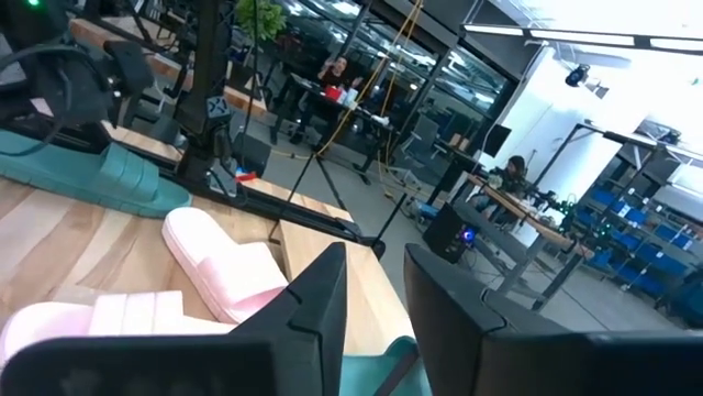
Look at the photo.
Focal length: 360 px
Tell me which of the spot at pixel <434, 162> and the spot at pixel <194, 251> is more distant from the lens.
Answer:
spot at pixel <434, 162>
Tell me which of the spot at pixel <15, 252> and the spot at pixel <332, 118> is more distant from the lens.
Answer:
spot at pixel <332, 118>
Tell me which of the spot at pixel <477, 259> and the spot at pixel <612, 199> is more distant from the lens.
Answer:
spot at pixel <612, 199>
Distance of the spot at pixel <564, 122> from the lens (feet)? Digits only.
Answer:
15.5
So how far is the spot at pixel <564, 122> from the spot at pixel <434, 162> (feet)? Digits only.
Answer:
5.9
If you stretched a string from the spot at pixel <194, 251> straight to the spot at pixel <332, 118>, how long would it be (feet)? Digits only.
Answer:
13.3
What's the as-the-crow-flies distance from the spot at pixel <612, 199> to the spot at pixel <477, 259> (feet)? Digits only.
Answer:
6.8
